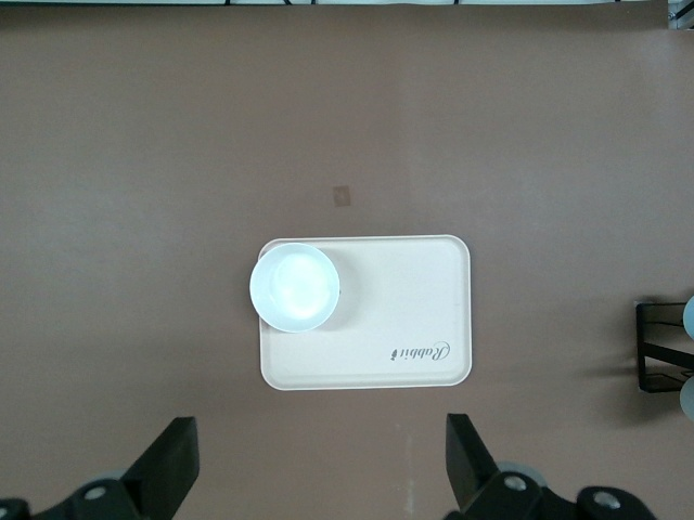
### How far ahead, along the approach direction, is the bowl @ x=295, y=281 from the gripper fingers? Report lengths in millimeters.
432

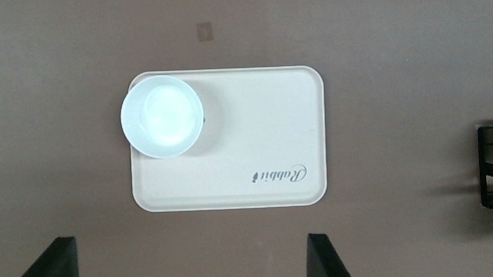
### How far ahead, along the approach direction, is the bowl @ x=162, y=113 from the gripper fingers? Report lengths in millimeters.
434

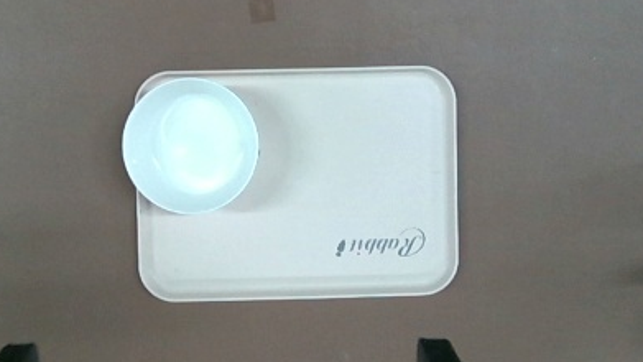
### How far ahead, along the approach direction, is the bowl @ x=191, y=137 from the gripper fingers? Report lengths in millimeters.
431

